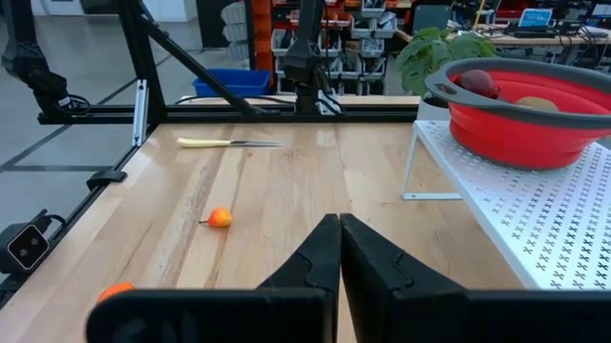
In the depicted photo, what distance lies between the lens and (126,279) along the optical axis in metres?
0.38

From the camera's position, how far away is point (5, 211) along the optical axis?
1.61m

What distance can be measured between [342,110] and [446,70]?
401 mm

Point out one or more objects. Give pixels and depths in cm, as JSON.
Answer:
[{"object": "bowl", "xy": [535, 109], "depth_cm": 27.6}]

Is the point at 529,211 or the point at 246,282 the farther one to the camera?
the point at 246,282

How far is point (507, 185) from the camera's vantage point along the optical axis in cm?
31.6

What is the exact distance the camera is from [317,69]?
2.280 ft

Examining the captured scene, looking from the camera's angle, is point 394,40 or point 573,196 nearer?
point 573,196

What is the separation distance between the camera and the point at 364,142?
675 millimetres

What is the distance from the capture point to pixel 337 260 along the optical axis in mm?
70

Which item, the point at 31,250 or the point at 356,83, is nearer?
the point at 31,250

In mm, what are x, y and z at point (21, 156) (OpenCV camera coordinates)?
(-1934, -110, 2067)

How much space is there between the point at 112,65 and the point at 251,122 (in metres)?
3.70

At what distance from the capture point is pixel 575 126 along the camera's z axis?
270 millimetres

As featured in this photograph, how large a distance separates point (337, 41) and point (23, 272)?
2.19 metres

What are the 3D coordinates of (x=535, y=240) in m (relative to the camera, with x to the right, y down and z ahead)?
(0.189, 0.056, 0.252)

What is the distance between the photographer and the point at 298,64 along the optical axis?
0.68 m

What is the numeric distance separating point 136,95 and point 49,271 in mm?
411
